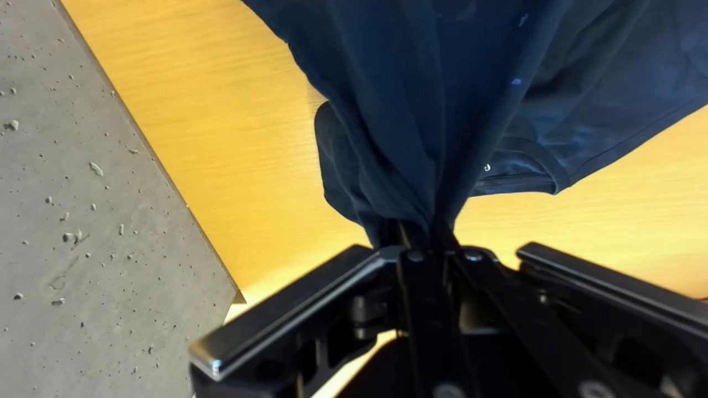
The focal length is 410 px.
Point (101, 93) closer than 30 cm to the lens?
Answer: No.
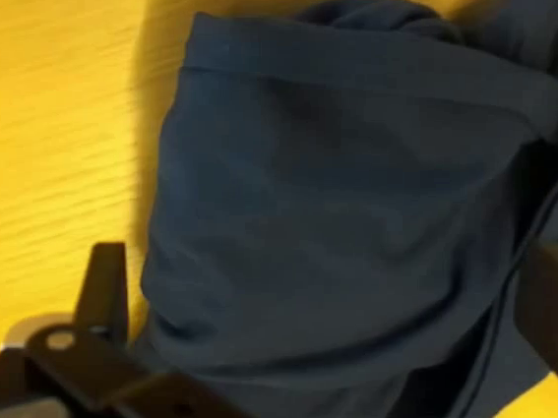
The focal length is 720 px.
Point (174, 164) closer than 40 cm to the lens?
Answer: Yes.
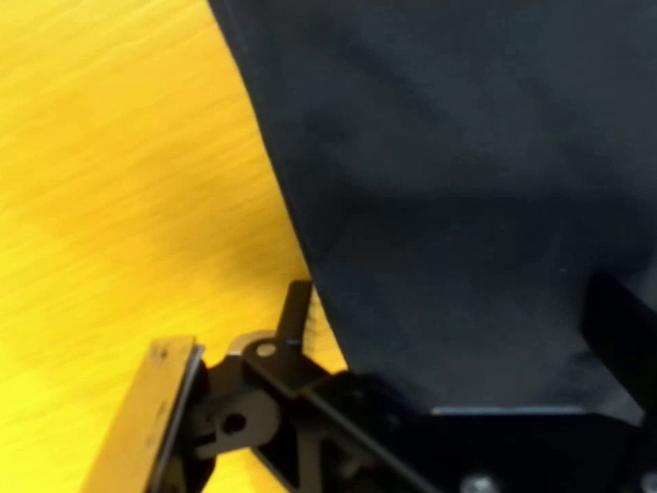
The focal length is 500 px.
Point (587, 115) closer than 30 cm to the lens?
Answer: Yes.
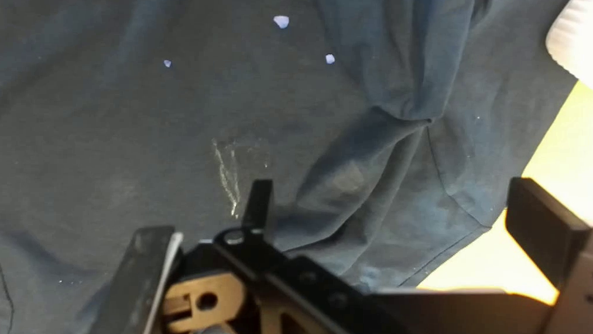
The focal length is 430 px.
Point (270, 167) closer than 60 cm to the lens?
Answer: Yes.
